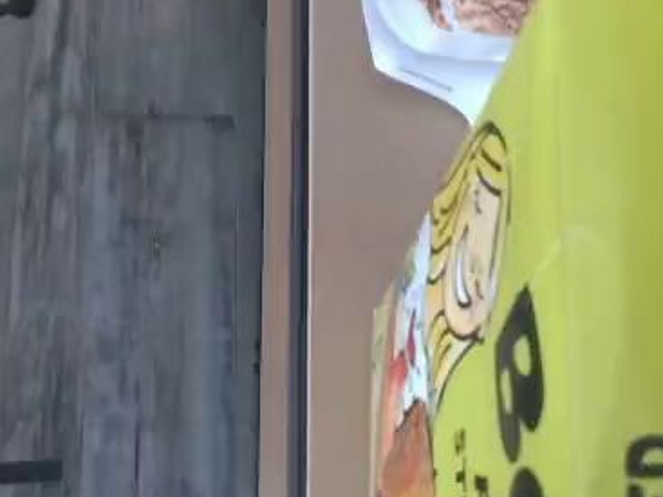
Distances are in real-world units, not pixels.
Input: From the point at (87, 49), how far is the point at (261, 474)? Use a full sentence.
Output: Measured point to point, the point at (87, 49) and the point at (261, 474) are 47.5 centimetres apart.
Input: Estimate the true distance between the point at (401, 355) and the point at (452, 78). Use a full sentence.
Output: The segment joining the point at (401, 355) and the point at (452, 78) has a length of 9.5 centimetres.
Input: Looking at this photo, what's the depth of the point at (327, 313)? Use a full sentence.
Output: Measured from the camera, the point at (327, 313) is 28.3 centimetres away.
Input: The point at (317, 483) and the point at (26, 214): which of them is farther from the lens? Use a full sentence.
Output: Looking at the point at (317, 483) and the point at (26, 214), the one further back is the point at (26, 214).
Input: Camera-to-point at (261, 474) range? Use a full sentence.
Output: The estimated depth of the point at (261, 474) from the camera is 91.1 centimetres.
Input: So how far away from us is the point at (452, 78) in this picture? Use a full sentence.
Output: Along the camera's viewing axis, the point at (452, 78) is 29.3 centimetres out.
